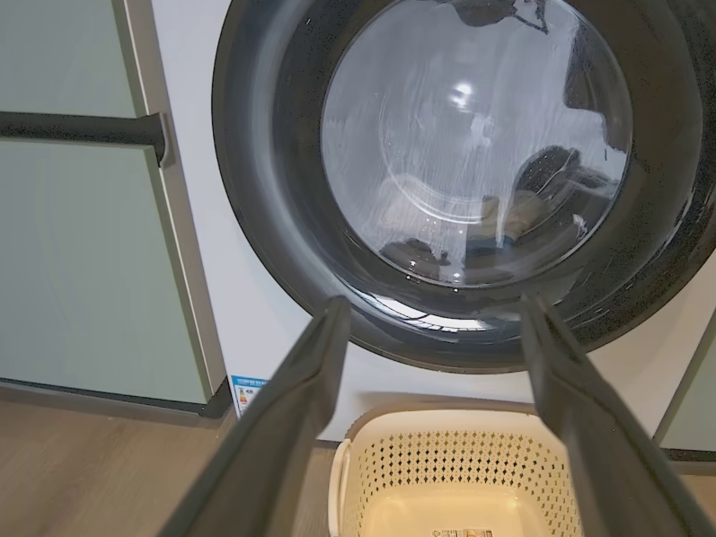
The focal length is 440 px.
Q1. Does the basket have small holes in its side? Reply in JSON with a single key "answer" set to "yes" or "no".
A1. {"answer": "yes"}

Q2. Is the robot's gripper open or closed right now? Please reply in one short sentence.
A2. The gripper is open.

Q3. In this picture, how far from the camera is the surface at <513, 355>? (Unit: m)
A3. approx. 0.467 meters

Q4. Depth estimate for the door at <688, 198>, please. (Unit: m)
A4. approx. 0.347 meters

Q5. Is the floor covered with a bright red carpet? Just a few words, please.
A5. No, it looks like wood.

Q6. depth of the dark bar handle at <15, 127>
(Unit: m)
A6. approx. 0.518 meters

